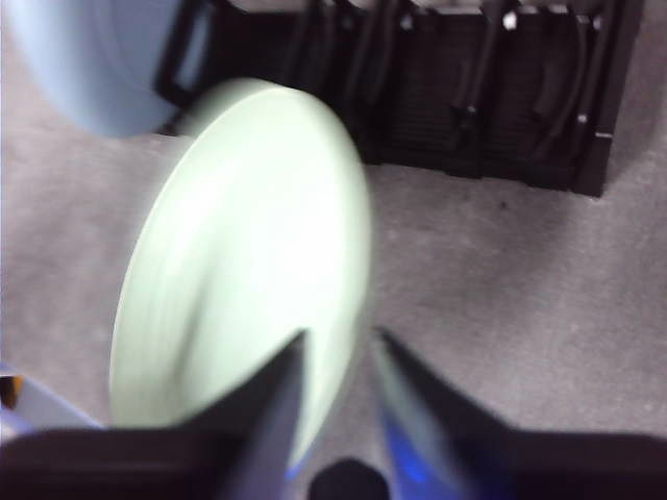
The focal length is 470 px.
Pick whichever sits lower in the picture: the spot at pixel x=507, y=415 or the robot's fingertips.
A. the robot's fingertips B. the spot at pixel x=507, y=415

B. the spot at pixel x=507, y=415

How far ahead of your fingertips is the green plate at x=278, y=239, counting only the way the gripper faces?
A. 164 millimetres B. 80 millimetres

B. 80 millimetres

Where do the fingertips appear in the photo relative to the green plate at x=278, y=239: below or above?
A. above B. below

B. below

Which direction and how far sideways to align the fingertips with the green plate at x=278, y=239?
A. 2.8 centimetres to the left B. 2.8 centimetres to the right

A. 2.8 centimetres to the left

